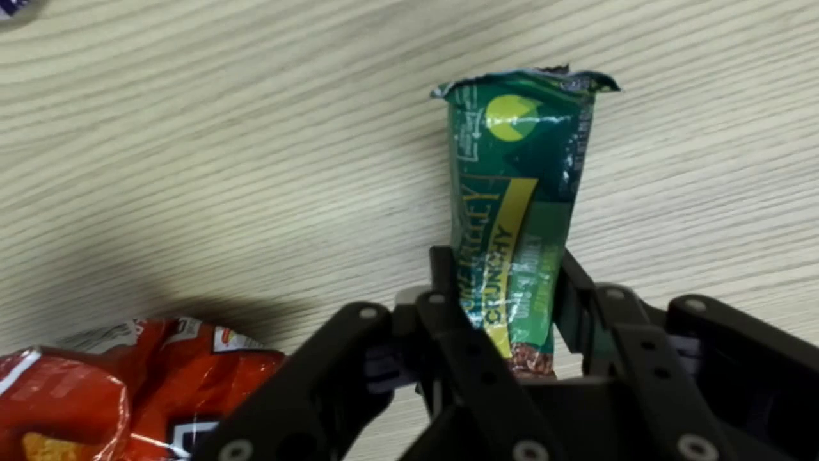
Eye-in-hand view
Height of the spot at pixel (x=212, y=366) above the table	3.4 cm.
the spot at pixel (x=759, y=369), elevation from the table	11.3 cm.
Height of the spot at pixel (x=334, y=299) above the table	0.0 cm.
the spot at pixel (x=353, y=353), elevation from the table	11.5 cm.
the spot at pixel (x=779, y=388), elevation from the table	11.8 cm.
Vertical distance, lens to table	19.7 cm.
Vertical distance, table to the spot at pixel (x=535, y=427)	14.4 cm.
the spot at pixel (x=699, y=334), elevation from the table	10.0 cm.
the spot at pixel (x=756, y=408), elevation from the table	11.5 cm.
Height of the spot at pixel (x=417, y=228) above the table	0.0 cm.
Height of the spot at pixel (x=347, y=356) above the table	11.7 cm.
